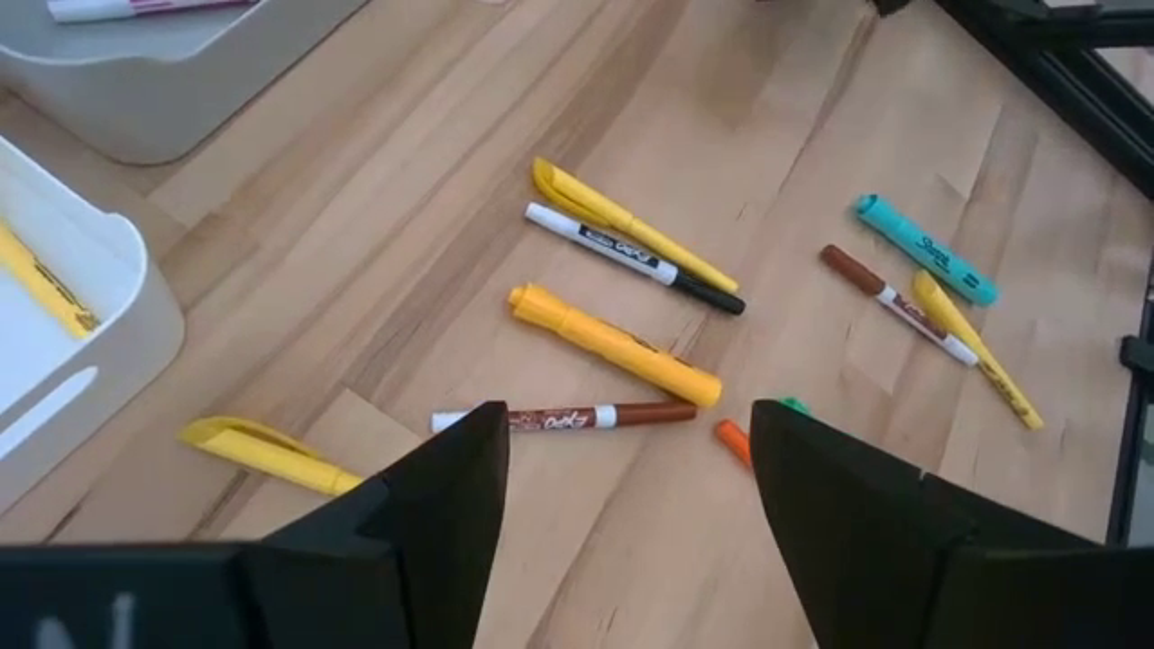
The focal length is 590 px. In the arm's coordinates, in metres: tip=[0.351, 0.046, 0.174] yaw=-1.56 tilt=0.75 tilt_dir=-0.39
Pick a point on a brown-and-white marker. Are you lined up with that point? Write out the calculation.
Brown-and-white marker: at (570, 419)
Where the gripper would land if lowered vertically: (472, 492)
Offset right in the picture ≈ 0.044 m
Offset up in the picture ≈ 0.036 m
Picture right, in the arm's axes = (cos(yaw), sin(yaw)) = (cos(-1.56), sin(-1.56)) = (0.011, -1.000)
Picture up, in the arm's axes = (-sin(yaw), cos(yaw)) = (1.000, 0.011)
Move = offset right * picture right + offset up * picture up = 0.044 * (0.011, -1.000) + 0.036 * (1.000, 0.011) = (0.036, -0.044) m
Goal = tip + move = (0.351, 0.046) + (0.036, -0.044) = (0.387, 0.002) m
Length of the move = sqrt(0.036^2 + (-0.044)^2) = 0.057 m
Lined up (within 0.02 m)? 0.057 >= 0.02, so no
